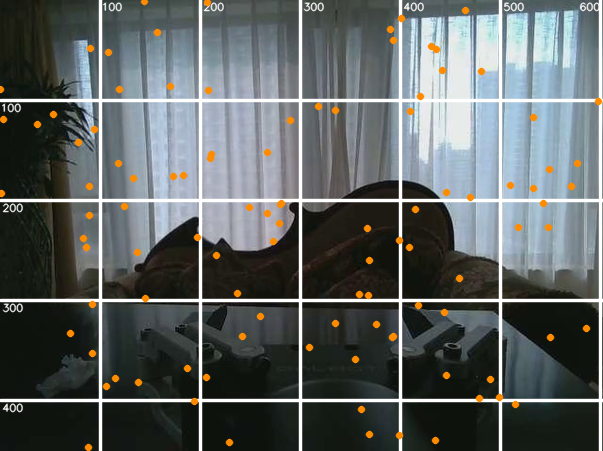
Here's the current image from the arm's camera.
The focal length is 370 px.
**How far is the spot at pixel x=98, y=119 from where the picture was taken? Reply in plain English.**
Looking through the camera, the spot at pixel x=98, y=119 is about 8.4 ft away.

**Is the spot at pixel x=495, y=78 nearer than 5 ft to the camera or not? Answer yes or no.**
no

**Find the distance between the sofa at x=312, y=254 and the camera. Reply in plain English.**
The camera is separated from the sofa at x=312, y=254 by 6.1 ft.

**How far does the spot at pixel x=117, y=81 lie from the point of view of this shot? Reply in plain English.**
The spot at pixel x=117, y=81 appears at a camera distance of 8.3 ft.

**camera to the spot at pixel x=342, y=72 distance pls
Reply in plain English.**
The distance between the camera and the spot at pixel x=342, y=72 comes out to 7.9 ft.

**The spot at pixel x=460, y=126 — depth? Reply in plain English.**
The distance between the lens and the spot at pixel x=460, y=126 is 7.9 ft.

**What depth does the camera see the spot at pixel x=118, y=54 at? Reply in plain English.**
From the look of it, the spot at pixel x=118, y=54 is 8.3 ft from the camera.

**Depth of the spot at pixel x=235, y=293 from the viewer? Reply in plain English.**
Along the camera's viewing axis, the spot at pixel x=235, y=293 is 5.2 ft out.

